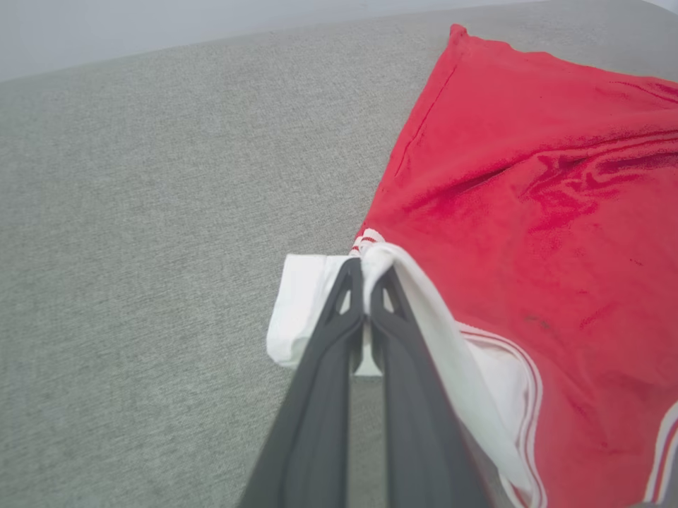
**The point at <210, 303> — depth, in centimetres? Format: JSON**
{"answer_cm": 19.5}

**Which one is closer to the lens, the point at <34, 248> or the point at <53, 114>, in this image? Format: JSON**
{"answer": "point at <34, 248>"}

**Is the camera more than 20 centimeters away from the point at <667, 118>? Format: JSON**
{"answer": true}

**What's the length of the vector from the point at <397, 23> to the point at <53, 114>, in centimetres? Format: JSON**
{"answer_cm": 33.7}

**Report the depth value at the point at <144, 135>. [centimetres] Format: JSON**
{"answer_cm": 26.9}

**Is the point at <397, 23> at less than 19 centimeters from the camera? Format: JSON**
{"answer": false}

